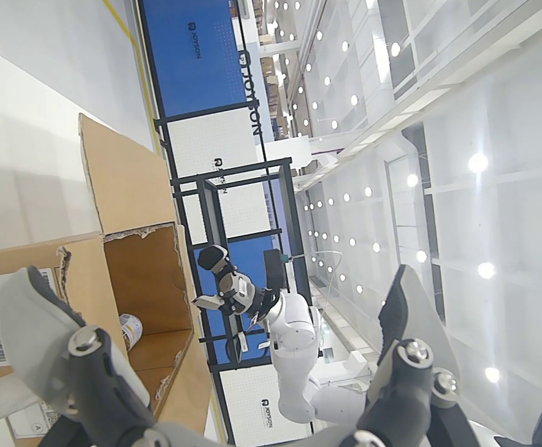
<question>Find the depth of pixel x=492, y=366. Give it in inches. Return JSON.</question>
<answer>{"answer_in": 170.5}</answer>
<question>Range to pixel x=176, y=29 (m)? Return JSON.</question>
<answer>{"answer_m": 3.355}</answer>
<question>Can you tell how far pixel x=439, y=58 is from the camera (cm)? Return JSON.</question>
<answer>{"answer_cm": 435.6}</answer>
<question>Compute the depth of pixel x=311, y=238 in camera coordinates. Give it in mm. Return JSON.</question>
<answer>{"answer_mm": 7031}</answer>
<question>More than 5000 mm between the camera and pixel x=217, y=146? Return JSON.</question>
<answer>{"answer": false}</answer>
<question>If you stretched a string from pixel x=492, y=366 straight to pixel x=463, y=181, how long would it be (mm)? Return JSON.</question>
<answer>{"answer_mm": 2894}</answer>
